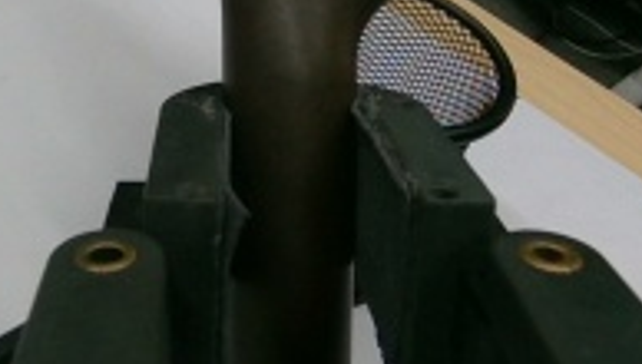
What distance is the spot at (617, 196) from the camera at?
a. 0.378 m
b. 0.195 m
a.
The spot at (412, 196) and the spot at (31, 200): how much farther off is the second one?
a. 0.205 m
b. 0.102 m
a.
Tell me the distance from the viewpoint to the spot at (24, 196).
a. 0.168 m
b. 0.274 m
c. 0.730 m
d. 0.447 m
b.
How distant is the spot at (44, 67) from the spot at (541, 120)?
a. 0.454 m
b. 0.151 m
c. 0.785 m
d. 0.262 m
d.
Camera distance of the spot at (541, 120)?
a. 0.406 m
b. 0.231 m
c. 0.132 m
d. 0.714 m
a.
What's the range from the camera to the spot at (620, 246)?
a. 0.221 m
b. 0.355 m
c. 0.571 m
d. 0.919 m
b.
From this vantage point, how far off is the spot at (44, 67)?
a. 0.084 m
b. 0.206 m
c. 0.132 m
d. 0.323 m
d.
